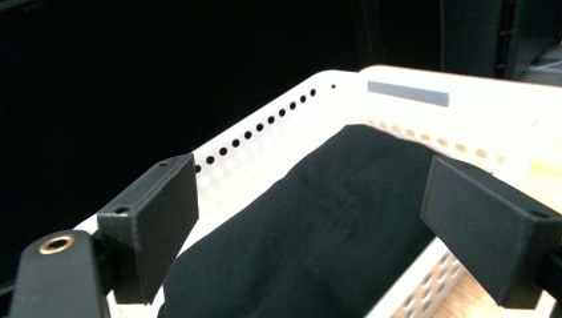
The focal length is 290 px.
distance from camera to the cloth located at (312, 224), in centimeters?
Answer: That's 20.9 cm.
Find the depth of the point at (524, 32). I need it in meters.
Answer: Approximately 1.200 m.
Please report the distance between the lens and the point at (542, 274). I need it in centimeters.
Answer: 6.3 cm or so.
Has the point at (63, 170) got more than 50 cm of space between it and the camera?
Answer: yes
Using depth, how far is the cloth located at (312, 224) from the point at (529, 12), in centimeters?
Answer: About 151.1 cm apart.
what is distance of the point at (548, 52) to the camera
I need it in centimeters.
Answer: 153.5 cm, roughly.
